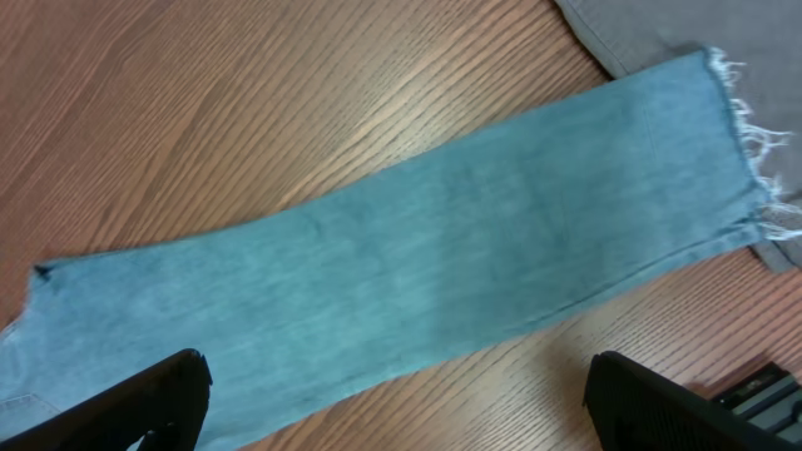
Q1. With pixel x growing to the right, is the frayed hem @ (761, 139)'s x-coordinate larger or smaller than the gripper's in the camera image?
A1. larger

Q2. Which side edge of the image is the grey cloth @ (635, 33) not close to, right or left?
A2. left

Q3. In a sideways sweep starting at the far left edge of the camera view, does the gripper line up with the frayed hem @ (761, 139) before or after its current spot?
A3. after

